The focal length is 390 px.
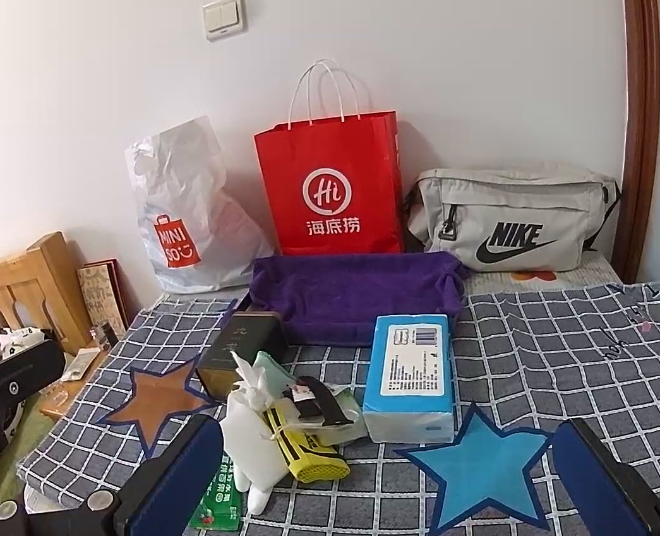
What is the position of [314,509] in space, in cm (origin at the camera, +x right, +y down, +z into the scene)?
(-2.2, 23.2, 32.6)

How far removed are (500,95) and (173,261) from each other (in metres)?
0.686

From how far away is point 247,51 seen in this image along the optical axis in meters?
0.683

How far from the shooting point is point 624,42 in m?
0.509

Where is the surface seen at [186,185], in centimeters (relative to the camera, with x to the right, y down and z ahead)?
(-24.7, -14.2, 62.5)

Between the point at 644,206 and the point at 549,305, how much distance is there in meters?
0.360

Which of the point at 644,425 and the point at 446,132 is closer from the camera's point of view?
the point at 644,425

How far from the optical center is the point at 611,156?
0.625 meters

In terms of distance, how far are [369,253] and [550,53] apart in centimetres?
52.6

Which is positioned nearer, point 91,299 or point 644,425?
point 644,425

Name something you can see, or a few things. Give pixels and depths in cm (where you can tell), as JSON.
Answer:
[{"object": "purple fabric tray", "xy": [355, 298], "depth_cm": 63.5}, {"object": "blue tissue pack", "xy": [412, 377], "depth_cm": 38.6}, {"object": "blue star", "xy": [482, 475], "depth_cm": 31.6}, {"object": "dark tin", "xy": [242, 358]}, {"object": "white plush toy", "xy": [254, 446], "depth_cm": 34.0}, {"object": "yellow mesh pouch", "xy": [311, 456]}]

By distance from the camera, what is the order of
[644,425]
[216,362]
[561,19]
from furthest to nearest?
[561,19] > [216,362] > [644,425]

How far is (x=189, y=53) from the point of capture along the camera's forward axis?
2.297ft

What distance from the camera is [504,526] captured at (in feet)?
0.861

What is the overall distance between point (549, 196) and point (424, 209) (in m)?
0.224

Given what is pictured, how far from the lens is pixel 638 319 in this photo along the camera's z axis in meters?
0.452

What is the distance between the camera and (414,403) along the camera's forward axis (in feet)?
1.170

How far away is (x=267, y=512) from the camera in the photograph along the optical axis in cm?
33.0
